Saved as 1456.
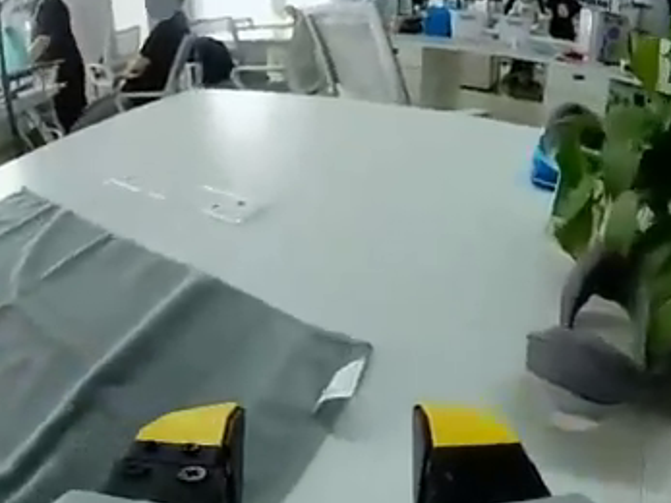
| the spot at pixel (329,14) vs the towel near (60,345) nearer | The towel near (60,345) |
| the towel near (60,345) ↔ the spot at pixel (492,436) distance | 35.1 cm |
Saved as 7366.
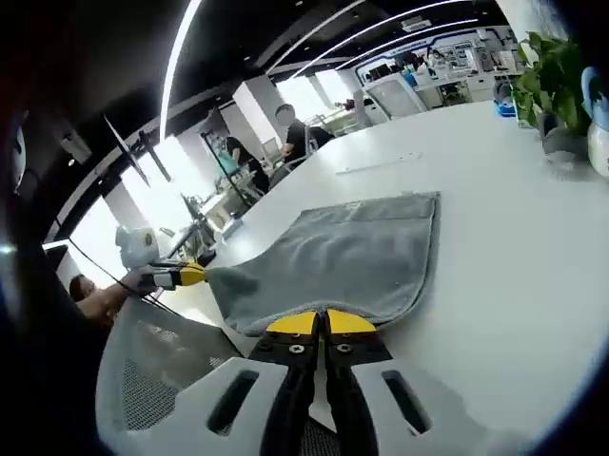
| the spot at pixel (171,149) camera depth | 365.4 cm |
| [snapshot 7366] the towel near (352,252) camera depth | 32.2 cm |
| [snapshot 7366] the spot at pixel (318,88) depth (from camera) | 533.8 cm |
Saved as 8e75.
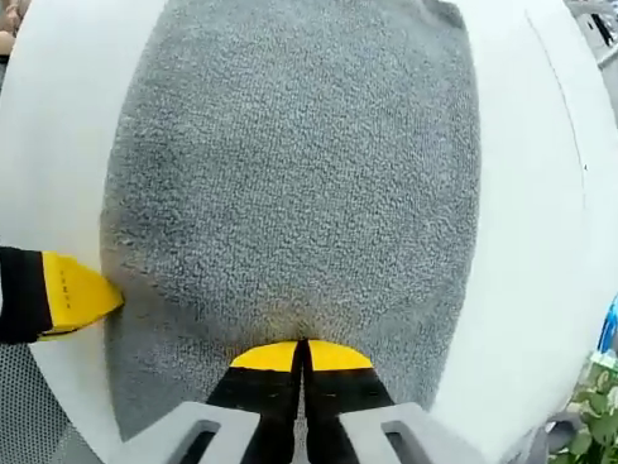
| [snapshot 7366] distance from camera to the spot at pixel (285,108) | 222.5 cm |
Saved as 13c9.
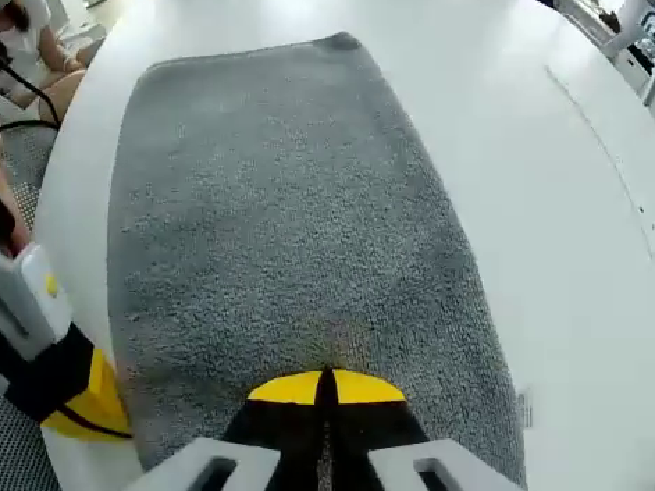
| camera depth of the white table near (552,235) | 16.3 cm |
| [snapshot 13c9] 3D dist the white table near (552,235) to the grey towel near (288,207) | 18.0 cm |
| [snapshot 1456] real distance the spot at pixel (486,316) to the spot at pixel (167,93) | 220.9 cm |
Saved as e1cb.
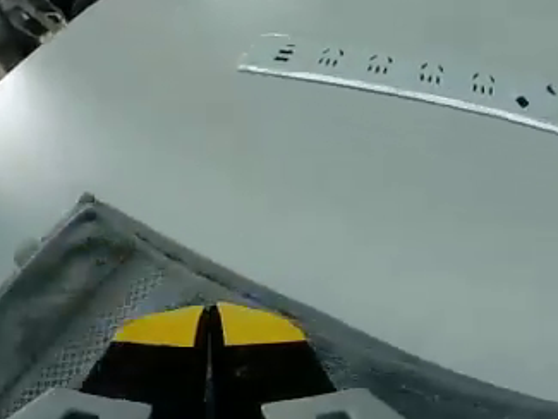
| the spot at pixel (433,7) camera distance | 28.9 cm |
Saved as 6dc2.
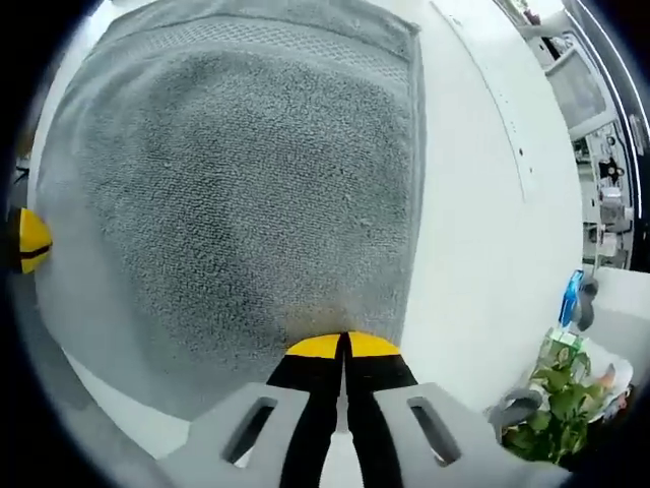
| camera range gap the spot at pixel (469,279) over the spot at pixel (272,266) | 4.6 cm |
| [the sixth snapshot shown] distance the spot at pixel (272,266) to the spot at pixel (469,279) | 14.4 cm |
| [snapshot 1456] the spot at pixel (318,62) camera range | 226.8 cm |
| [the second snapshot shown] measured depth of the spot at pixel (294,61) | 418.1 cm |
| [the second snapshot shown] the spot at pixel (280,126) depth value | 422.6 cm |
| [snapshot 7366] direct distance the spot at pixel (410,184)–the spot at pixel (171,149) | 511.5 cm |
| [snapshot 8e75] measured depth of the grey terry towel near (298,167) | 12.0 cm |
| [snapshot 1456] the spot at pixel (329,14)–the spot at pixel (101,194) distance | 89.8 cm |
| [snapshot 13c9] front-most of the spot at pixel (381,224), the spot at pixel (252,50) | The spot at pixel (381,224) |
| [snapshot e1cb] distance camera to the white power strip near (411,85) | 24.0 cm |
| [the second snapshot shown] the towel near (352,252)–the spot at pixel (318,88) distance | 654.6 cm |
